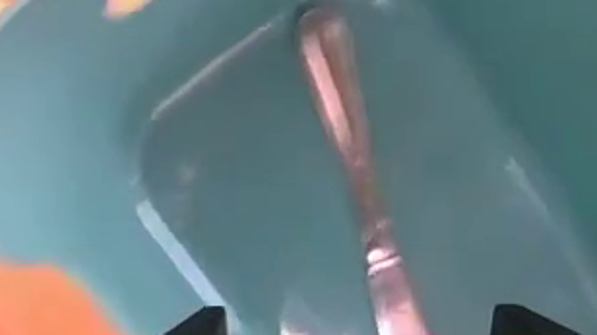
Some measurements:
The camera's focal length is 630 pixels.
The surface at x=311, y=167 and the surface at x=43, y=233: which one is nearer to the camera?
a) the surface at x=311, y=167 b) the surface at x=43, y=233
b

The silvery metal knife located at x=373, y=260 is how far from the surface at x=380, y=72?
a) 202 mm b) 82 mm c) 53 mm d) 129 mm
b

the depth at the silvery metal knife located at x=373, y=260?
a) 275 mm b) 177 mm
a

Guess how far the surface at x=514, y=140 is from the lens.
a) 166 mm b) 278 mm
b

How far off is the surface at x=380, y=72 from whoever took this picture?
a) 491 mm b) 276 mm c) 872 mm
b

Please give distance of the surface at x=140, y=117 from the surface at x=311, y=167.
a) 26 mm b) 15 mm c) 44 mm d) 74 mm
d

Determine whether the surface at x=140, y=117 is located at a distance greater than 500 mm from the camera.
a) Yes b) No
b

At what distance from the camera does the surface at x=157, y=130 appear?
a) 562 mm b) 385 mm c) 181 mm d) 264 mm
d

